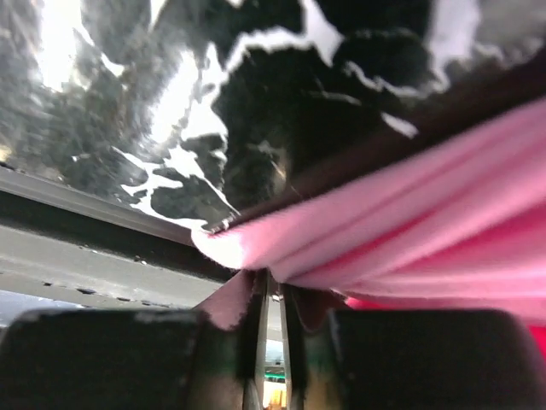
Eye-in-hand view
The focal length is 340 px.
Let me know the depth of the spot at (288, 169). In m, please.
The depth is 0.064 m.

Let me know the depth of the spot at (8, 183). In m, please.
The depth is 0.097 m.

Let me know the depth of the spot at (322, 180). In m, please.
The depth is 0.067 m.

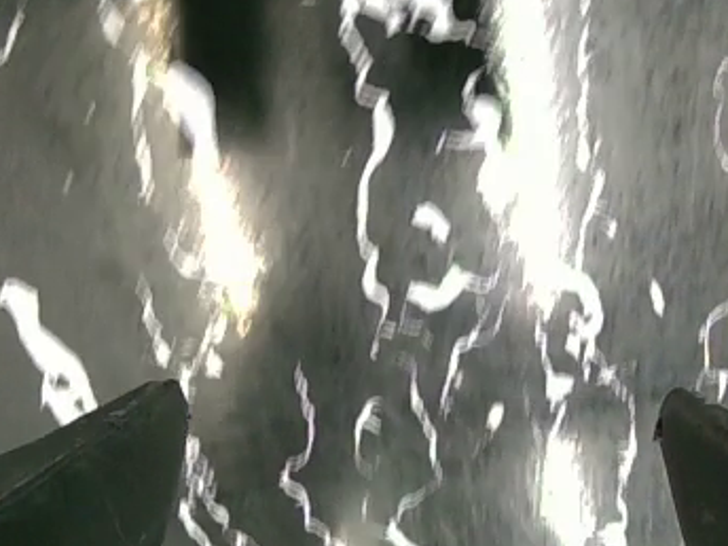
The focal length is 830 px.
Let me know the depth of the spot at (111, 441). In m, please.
The depth is 0.116 m.

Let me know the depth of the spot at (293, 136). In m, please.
The depth is 0.203 m.

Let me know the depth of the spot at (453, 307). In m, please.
The depth is 0.228 m.

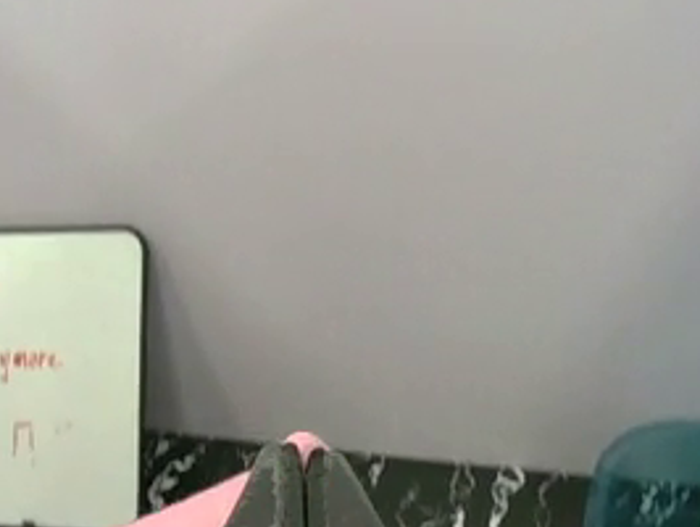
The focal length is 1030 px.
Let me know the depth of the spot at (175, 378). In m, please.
The depth is 1.082 m.

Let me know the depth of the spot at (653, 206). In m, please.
The depth is 0.835 m.

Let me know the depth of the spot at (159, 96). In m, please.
The depth is 0.907 m.

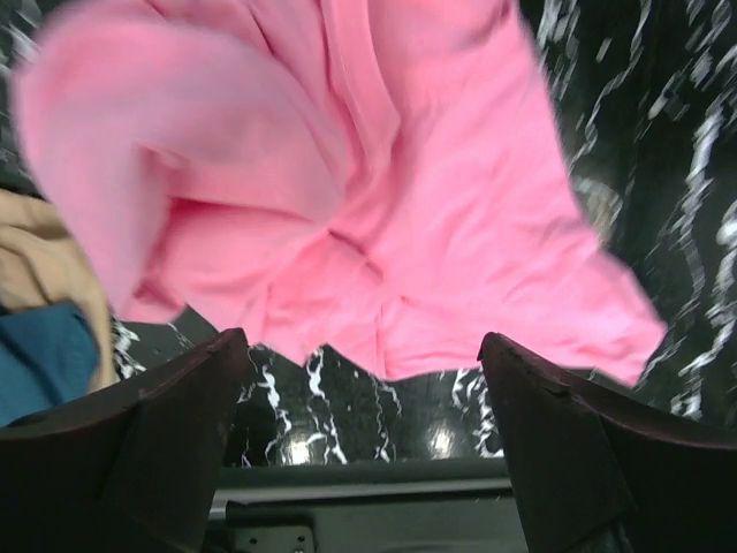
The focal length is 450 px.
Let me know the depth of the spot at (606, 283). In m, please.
The depth is 0.283 m.

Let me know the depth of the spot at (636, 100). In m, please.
The depth is 0.267 m.

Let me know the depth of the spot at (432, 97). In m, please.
The depth is 0.234 m.

